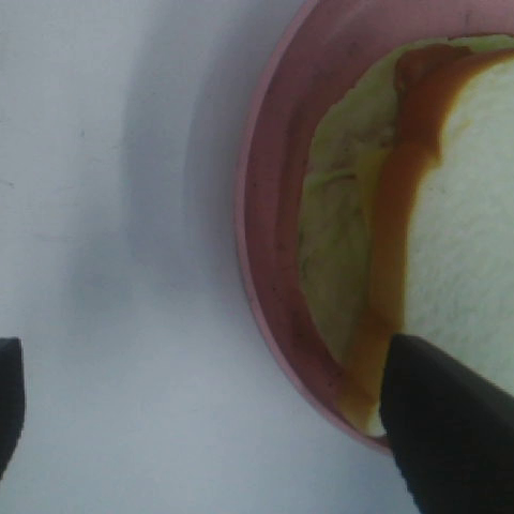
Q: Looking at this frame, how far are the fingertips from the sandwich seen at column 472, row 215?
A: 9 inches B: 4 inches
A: B: 4 inches
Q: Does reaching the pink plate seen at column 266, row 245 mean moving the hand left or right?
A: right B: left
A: A: right
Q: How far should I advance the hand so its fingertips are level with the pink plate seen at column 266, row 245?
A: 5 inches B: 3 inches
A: B: 3 inches
